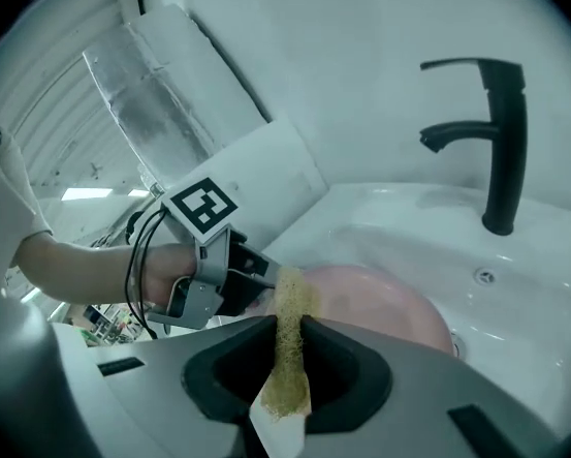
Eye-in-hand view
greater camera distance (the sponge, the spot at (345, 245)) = spot at (345, 245)
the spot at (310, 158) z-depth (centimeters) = 42.6
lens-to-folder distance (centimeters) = No folder in view
